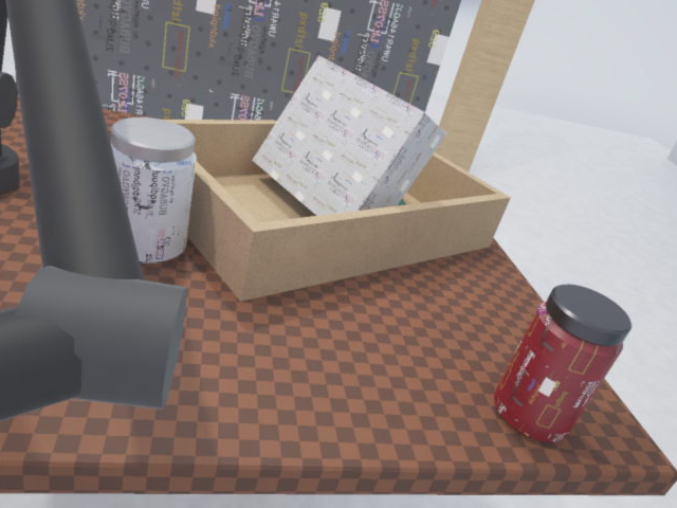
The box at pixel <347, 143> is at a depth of 63.2 cm.
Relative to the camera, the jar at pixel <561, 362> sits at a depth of 40.7 cm.
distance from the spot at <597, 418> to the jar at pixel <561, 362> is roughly 12.5 cm
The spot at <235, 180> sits 72.5 cm from the camera.
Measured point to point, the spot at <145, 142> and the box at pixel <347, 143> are 24.2 cm apart.
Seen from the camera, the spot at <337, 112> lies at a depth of 65.4 cm.
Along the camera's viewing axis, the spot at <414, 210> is 59.8 cm out.
